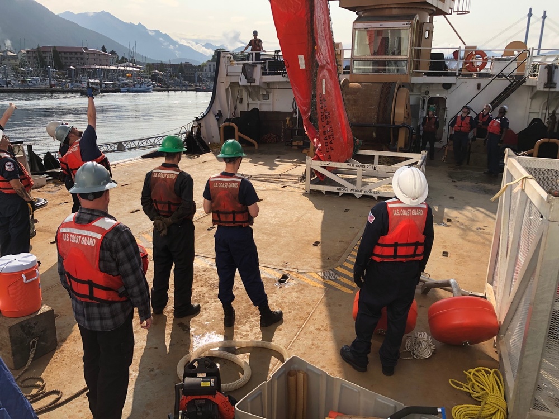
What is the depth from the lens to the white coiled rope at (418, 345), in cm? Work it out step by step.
Edge pixels: (404, 345), (435, 345)
True size across the view ≈ 28.6 cm
Apparent size = 435 - 404 = 31 px
Focal length ≈ 410 px
Distance = focal length × true size / apparent size = 410 × 28.6 / 31 = 378.3 cm
